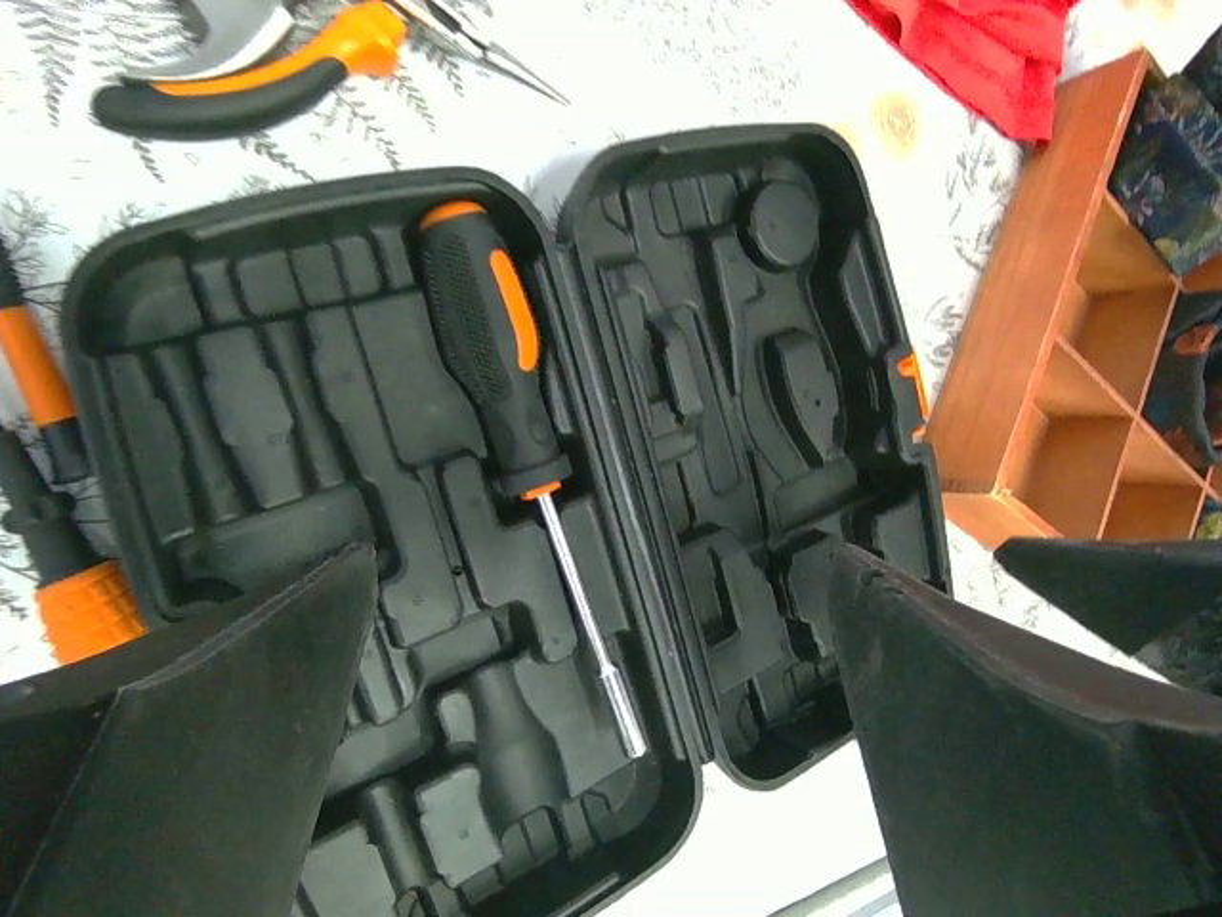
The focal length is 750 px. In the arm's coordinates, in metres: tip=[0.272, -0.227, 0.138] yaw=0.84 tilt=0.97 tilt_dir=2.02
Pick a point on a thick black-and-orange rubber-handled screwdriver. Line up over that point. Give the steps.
Thick black-and-orange rubber-handled screwdriver: pixel (485, 325)
Spot straight below the gripper: (447, 523)
Gap right in the image: about 0.008 m
Gap up in the image: about 0.063 m
Image right, in the arm's axes = (cos(yaw), sin(yaw)) = (cos(0.84), sin(0.84)) = (0.667, 0.745)
Image up, in the arm's axes = (-sin(yaw), cos(yaw)) = (-0.745, 0.667)
Move = gap right * image right + gap up * image up = 0.008 * (0.667, 0.745) + 0.063 * (-0.745, 0.667) = (-0.042, 0.048) m
Target = tip + move = (0.272, -0.227) + (-0.042, 0.048) = (0.230, -0.179) m
Length of the move = sqrt((-0.042)^2 + 0.048^2) = 0.064 m
Already lined up (within 0.02 m)? 0.064 >= 0.02, so no
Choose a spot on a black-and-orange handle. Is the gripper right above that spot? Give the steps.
Black-and-orange handle: pixel (260, 96)
Spot straight below the gripper: (447, 523)
Gap right in the image: about -0.055 m
Gap up in the image: about 0.127 m
Image right, in the arm's axes = (cos(yaw), sin(yaw)) = (cos(0.84), sin(0.84)) = (0.667, 0.745)
Image up, in the arm's axes = (-sin(yaw), cos(yaw)) = (-0.745, 0.667)
Move = gap right * image right + gap up * image up = -0.055 * (0.667, 0.745) + 0.127 * (-0.745, 0.667) = (-0.131, 0.044) m
Target = tip + move = (0.272, -0.227) + (-0.131, 0.044) = (0.141, -0.183) m
Length of the move = sqrt((-0.131)^2 + 0.044^2) = 0.138 m
Lined up (within 0.02 m)? 0.138 >= 0.02, so no
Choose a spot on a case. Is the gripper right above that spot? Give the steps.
Case: pixel (273, 411)
Spot straight below the gripper: (447, 523)
Gap right in the image: about -0.051 m
Gap up in the image: about 0.033 m
Image right, in the arm's axes = (cos(yaw), sin(yaw)) = (cos(0.84), sin(0.84)) = (0.667, 0.745)
Image up, in the arm's axes = (-sin(yaw), cos(yaw)) = (-0.745, 0.667)
Move = gap right * image right + gap up * image up = -0.051 * (0.667, 0.745) + 0.033 * (-0.745, 0.667) = (-0.059, -0.016) m
Target = tip + move = (0.272, -0.227) + (-0.059, -0.016) = (0.213, -0.243) m
Length of the move = sqrt((-0.059)^2 + (-0.016)^2) = 0.061 m
Lined up (within 0.02 m)? 0.061 >= 0.02, so no
